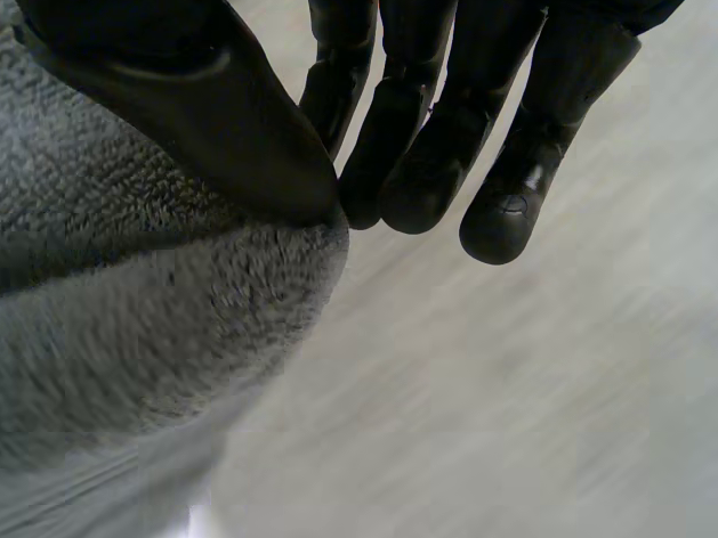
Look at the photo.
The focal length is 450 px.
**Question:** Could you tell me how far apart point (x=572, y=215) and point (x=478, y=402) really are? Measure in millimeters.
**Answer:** 243 millimeters

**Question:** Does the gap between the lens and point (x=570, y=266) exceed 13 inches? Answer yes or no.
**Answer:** yes

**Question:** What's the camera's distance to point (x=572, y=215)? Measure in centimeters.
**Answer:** 52.7 centimeters

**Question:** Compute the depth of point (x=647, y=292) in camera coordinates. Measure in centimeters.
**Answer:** 48.1 centimeters

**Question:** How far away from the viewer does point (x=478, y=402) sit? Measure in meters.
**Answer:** 0.489 meters

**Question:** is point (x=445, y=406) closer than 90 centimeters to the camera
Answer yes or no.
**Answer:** yes

